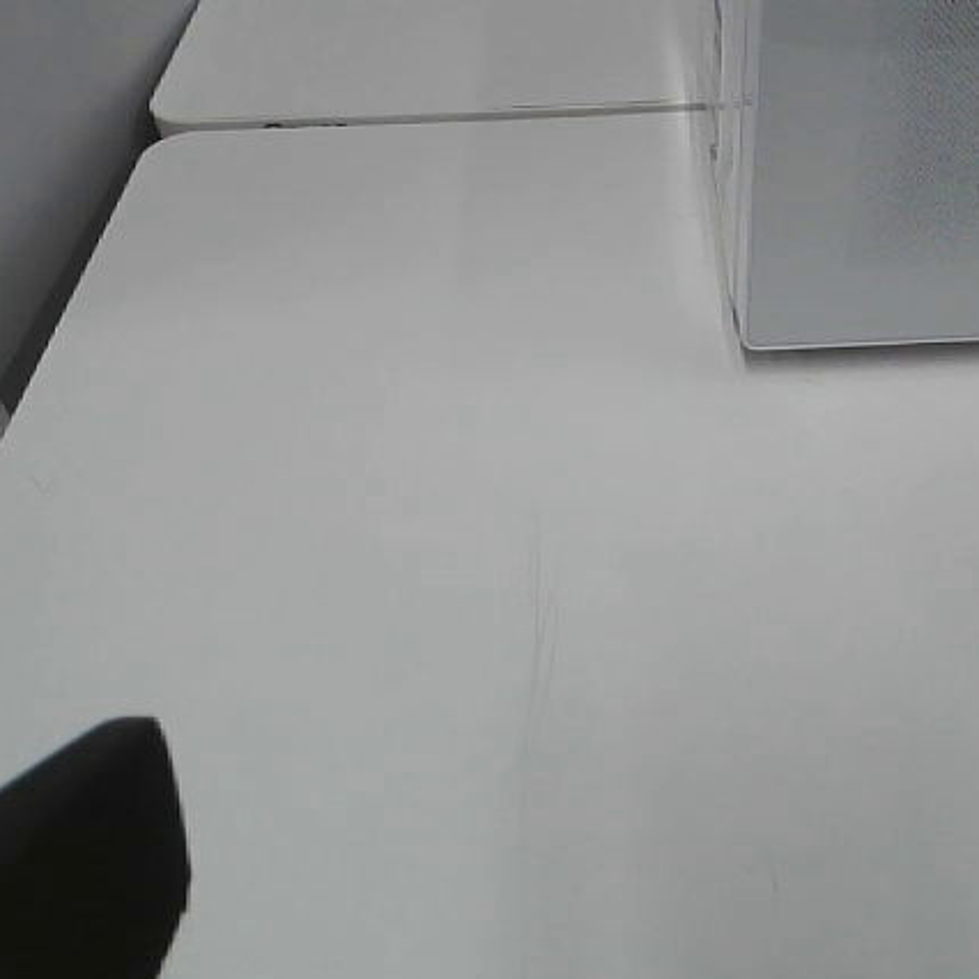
Robot, is the microwave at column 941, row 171 under 230 mm from your finger tips? Format: JSON
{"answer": false}

